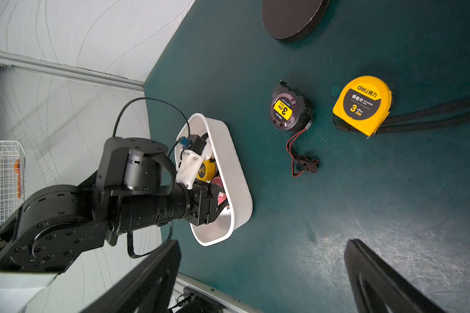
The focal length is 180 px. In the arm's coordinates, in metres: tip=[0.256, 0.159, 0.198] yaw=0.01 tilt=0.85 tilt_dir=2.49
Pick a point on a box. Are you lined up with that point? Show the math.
Box: pixel (235, 172)
Spot straight below the gripper: (354, 194)
Offset right in the picture ≈ -0.207 m
Offset up in the picture ≈ 0.016 m
Picture right, in the arm's axes = (cos(yaw), sin(yaw)) = (cos(0.01), sin(0.01)) = (1.000, 0.010)
Picture up, in the arm's axes = (-sin(yaw), cos(yaw)) = (-0.010, 1.000)
Move = offset right · picture right + offset up · picture up = -0.207 · (1.000, 0.010) + 0.016 · (-0.010, 1.000) = (-0.207, 0.014) m
Target = tip + move = (0.256, 0.159) + (-0.207, 0.014) = (0.049, 0.173) m
Length of the move = √((-0.207)² + 0.014²) = 0.207 m
Lined up (within 0.02 m)? 0.207 ≥ 0.02, so no
